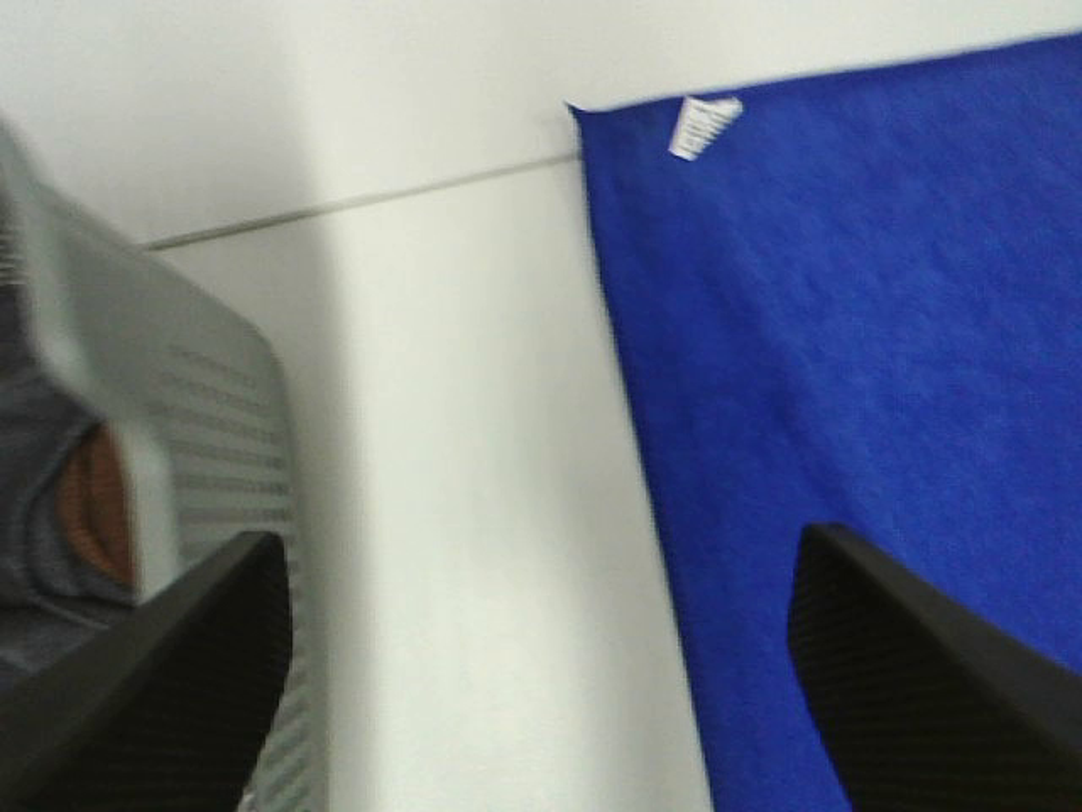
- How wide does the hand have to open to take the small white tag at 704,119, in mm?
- Approx. 22 millimeters
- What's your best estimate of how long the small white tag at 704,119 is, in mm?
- Approx. 33 millimeters
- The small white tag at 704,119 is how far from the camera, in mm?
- Approx. 396 millimeters
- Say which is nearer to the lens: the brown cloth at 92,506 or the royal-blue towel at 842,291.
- The brown cloth
